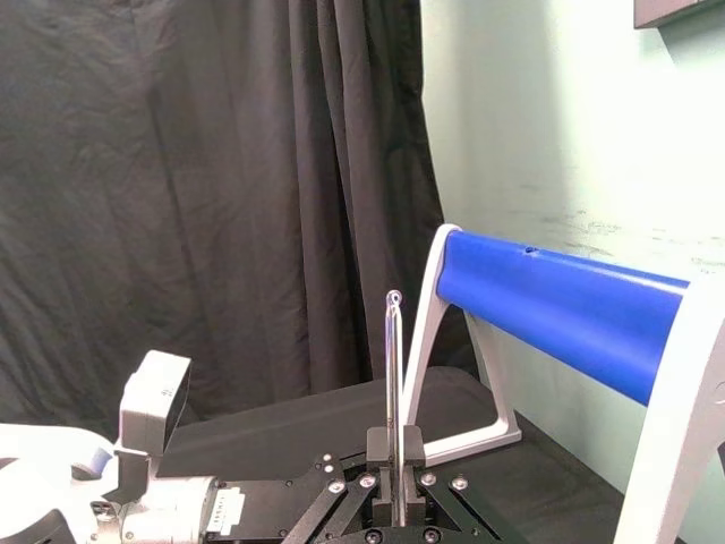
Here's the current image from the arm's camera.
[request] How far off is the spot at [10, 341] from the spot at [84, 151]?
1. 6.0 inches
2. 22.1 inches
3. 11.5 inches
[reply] 2
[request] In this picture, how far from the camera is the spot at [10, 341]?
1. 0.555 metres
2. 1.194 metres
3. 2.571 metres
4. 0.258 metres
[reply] 2
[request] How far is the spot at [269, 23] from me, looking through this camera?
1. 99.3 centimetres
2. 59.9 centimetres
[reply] 1
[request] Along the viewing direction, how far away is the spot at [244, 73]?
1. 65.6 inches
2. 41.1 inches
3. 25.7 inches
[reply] 2
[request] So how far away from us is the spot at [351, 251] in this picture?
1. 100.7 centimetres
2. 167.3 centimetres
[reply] 1
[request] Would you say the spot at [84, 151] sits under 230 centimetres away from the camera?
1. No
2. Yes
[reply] 2
